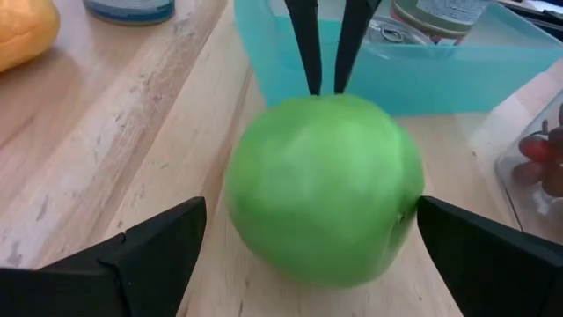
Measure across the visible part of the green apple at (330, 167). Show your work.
Actual span ≈ 7.4 cm
Endpoints: (286, 275), (359, 98)
Span in pixels = sqrt((359 - 286)^2 + (275 - 98)^2) = 191 px
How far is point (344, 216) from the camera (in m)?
0.090
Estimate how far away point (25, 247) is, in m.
0.122
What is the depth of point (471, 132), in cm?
24.5
